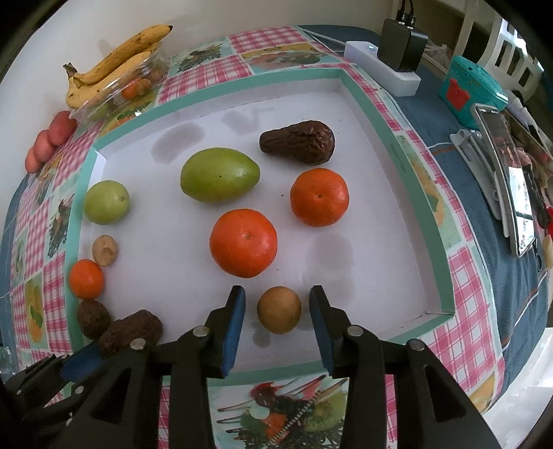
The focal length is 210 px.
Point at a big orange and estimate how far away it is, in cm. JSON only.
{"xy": [244, 242], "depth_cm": 10.8}
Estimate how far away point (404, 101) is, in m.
0.180
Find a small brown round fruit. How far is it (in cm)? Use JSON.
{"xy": [279, 309], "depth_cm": 10.9}
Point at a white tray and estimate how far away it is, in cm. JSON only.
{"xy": [387, 242], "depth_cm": 13.3}
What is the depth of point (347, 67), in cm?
18.8
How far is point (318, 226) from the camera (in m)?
0.140
